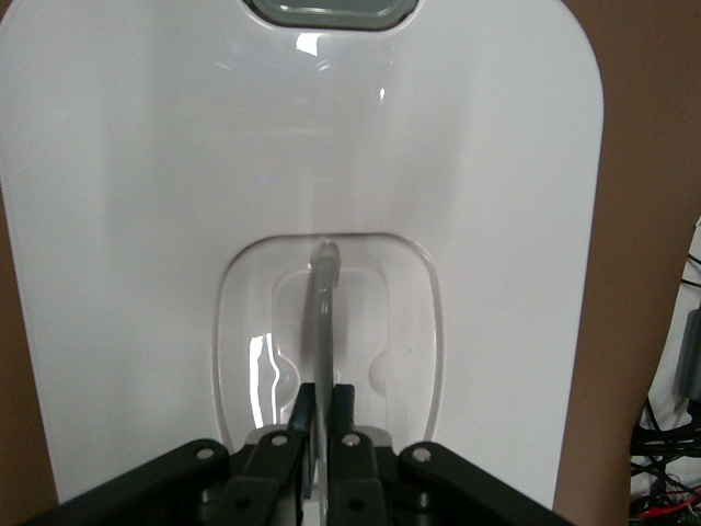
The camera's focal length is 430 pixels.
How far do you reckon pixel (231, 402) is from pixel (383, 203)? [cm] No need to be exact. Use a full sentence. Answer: distance from pixel (231, 402) to pixel (383, 203) is roughly 12 centimetres
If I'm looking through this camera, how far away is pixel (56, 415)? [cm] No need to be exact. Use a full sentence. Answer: The camera is separated from pixel (56, 415) by 19 centimetres.
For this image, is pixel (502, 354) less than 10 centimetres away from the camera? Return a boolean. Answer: False
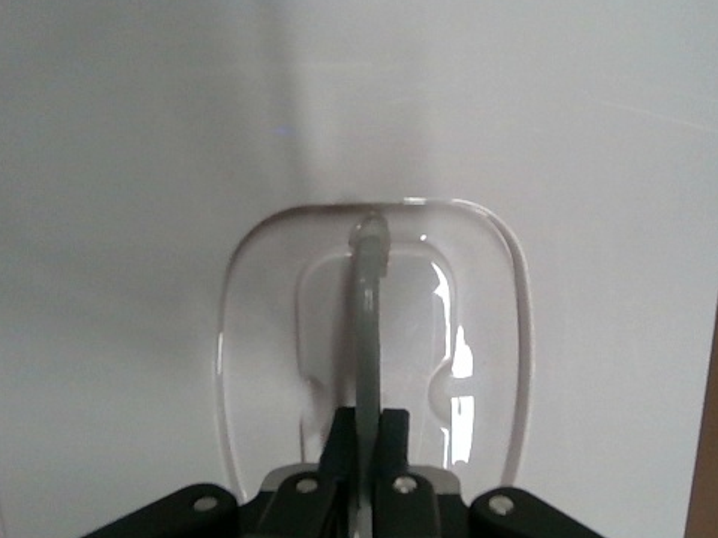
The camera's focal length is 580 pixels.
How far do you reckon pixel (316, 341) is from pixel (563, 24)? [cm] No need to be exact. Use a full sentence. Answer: distance from pixel (316, 341) to pixel (563, 24) is roughly 13 centimetres
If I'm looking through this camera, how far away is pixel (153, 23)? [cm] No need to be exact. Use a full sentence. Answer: The camera is separated from pixel (153, 23) by 17 centimetres.
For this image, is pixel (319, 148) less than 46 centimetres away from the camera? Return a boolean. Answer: True
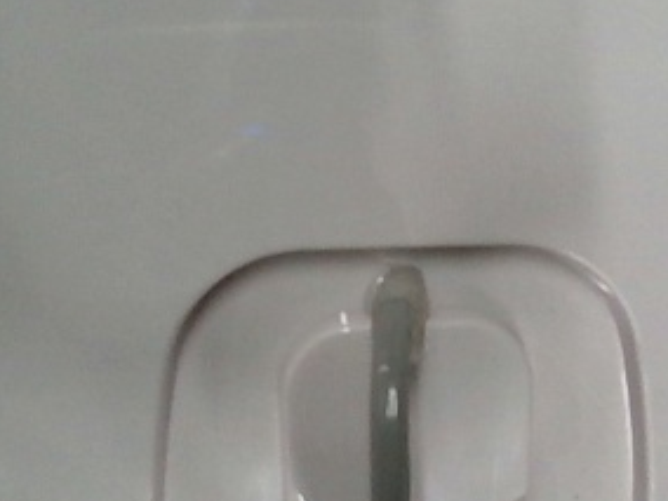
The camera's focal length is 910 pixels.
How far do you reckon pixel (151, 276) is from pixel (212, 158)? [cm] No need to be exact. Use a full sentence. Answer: distance from pixel (151, 276) to pixel (212, 158) is roughly 3 centimetres
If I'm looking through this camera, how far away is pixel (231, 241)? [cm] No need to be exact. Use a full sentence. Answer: The camera is separated from pixel (231, 241) by 19 centimetres.
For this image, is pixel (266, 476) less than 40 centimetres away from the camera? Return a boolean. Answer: True
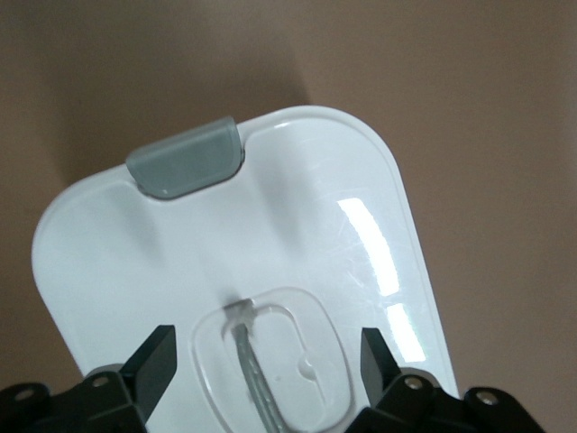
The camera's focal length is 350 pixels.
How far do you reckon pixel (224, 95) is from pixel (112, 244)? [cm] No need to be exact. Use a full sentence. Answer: distance from pixel (224, 95) to pixel (112, 244) is roughly 18 centimetres
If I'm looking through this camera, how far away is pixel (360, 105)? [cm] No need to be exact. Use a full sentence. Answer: The camera is separated from pixel (360, 105) by 34 centimetres.
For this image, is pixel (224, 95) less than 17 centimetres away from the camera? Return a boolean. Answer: False
